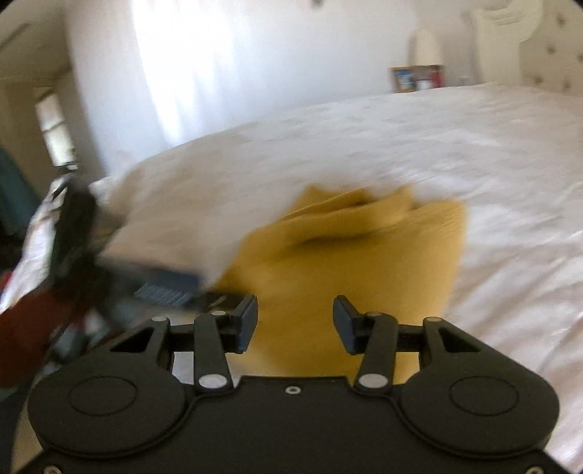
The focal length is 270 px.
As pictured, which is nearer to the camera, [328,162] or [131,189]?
[328,162]

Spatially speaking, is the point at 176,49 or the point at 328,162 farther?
the point at 176,49

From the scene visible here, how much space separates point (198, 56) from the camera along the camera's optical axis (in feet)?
3.40

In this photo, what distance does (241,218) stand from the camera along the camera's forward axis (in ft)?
1.15

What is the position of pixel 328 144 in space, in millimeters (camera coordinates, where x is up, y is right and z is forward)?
(192, 62, 502)

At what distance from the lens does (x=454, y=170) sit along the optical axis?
0.34m

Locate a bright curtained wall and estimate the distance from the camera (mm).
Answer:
(218, 73), 1118 mm

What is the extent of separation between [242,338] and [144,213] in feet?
1.43

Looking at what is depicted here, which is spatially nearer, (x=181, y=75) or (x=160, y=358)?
(x=160, y=358)

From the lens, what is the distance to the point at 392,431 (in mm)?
43

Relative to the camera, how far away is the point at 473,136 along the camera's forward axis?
436mm

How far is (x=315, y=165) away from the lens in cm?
43.2

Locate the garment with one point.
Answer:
(349, 255)

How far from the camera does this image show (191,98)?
1.15 m

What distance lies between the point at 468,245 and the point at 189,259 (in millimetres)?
299

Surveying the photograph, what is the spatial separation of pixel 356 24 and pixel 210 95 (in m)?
0.91

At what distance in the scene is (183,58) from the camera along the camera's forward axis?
101.7 cm

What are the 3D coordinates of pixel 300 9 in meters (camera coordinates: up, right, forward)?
(1.211, 0.021, 1.021)

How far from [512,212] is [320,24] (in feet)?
4.64
